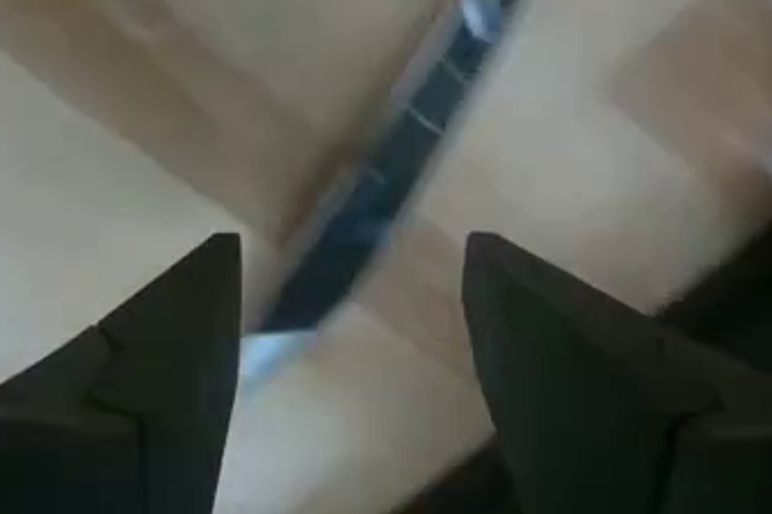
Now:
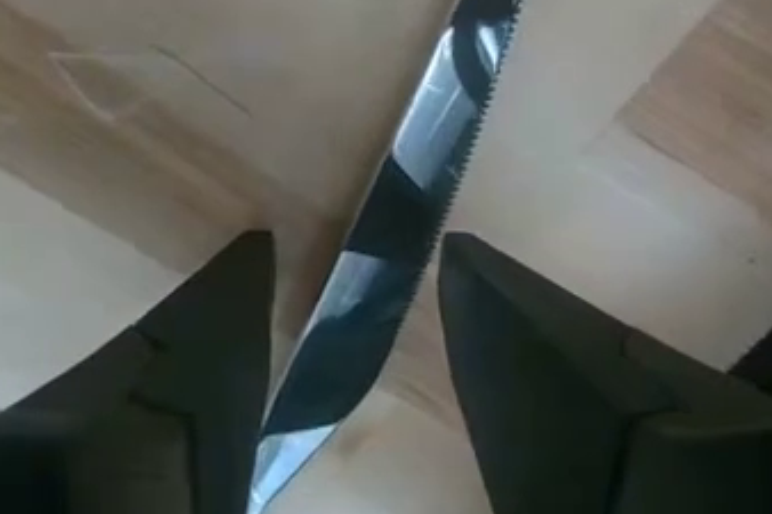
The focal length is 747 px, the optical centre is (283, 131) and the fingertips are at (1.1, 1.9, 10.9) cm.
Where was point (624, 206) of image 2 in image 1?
[592, 161]
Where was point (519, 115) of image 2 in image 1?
[516, 70]
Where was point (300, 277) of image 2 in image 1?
[295, 193]
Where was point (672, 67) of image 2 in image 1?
[658, 44]
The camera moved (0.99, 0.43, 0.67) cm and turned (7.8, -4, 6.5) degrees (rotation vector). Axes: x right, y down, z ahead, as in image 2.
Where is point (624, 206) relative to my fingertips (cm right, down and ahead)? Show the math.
Same point in image 1: (592, 161)
Lens distortion: small
With the camera's turn undone = (592, 161) rotated by (-7.8, 4, -6.5) degrees = (667, 226)
Disparity in x = 667 - 624 = 43 px
Pixels from centre = 667 - 283 = 384 px
Depth = (focal length * move right - pixels from centre * move ahead) / disparity = (747 * 0.99 - 384 * 0.67) / 43 = (739.53 - 257.28) / 43 = 482.25 / 43 = 11.2 cm
Right of the camera = (x - centre x) * depth / focal length = (624 - 283) * 11.2 / 747 = 5.1 cm
Down from the camera = (y - centre y) * depth / focal length = (206 - 131) * 11.2 / 747 = 1.1 cm
Offset = (right, down, depth) - fingertips = (5.1, 1.1, 11.2) - (1.1, 1.9, 10.9) = (4.0, -0.8, 0.3) cm
Between the fingers? maybe
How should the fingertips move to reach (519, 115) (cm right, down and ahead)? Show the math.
Same point in image 1: (516, 70)
Lens distortion: small
With the camera's turn undone = (516, 70) rotated by (-7.8, 4, -6.5) degrees = (571, 142)
Disparity in x = 571 - 519 = 52 px
Pixels from centre = 571 - 283 = 288 px
Depth = (focal length * move right - pixels from centre * move ahead) / disparity = (747 * 0.99 - 288 * 0.67) / 52 = (739.53 - 192.96) / 52 = 546.57 / 52 = 10.5 cm
Right of the camera = (x - centre x) * depth / focal length = (519 - 283) * 10.5 / 747 = 3.3 cm
Down from the camera = (y - centre y) * depth / focal length = (115 - 131) * 10.5 / 747 = -0.2 cm
Offset = (right, down, depth) - fingertips = (3.3, -0.2, 10.5) - (1.1, 1.9, 10.9) = (2.2, -2.1, -0.4) cm
Between the fingers? no
